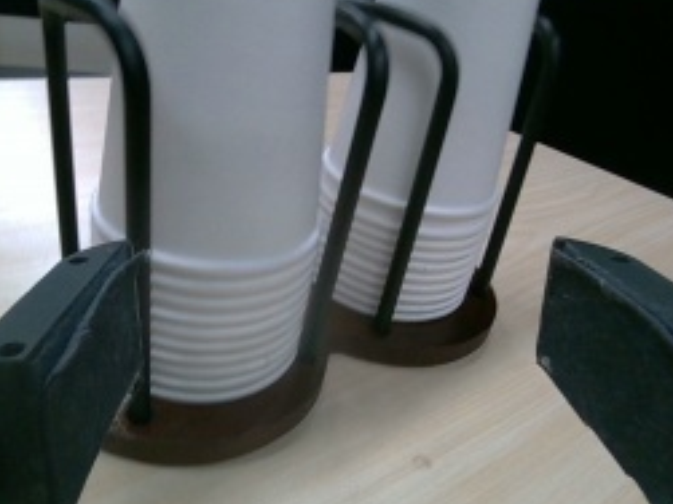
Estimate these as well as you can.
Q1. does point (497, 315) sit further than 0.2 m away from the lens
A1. Yep.

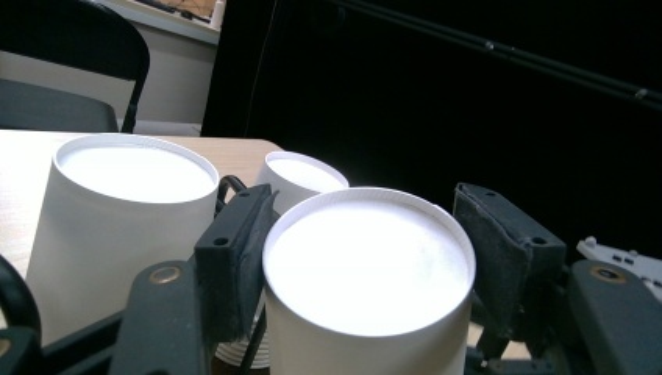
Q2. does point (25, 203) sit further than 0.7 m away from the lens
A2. Nope.

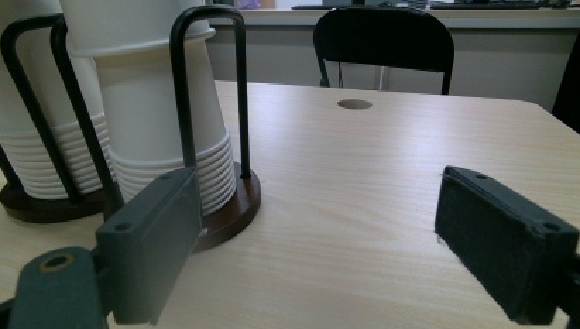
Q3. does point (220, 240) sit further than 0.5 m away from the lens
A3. Nope.

